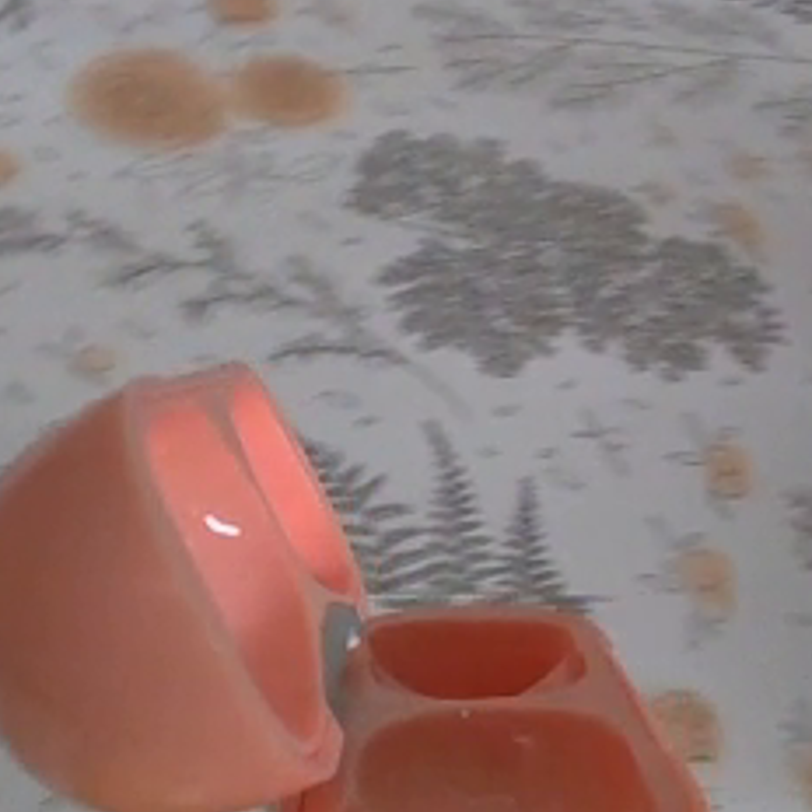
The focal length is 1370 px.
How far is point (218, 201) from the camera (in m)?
0.367
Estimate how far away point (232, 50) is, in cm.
40.3
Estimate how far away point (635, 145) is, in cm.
43.3
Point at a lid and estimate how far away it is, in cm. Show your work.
Pixel: (159, 593)
Opposite edges: (62, 428), (259, 803)
Span in pixels = √((259 - 62)² + (803 - 428)²) = 424 px
True span ≈ 2.1 cm
Depth = focal length · true span / span in pixels = 1370 · 2.1 / 424 = 6.8 cm
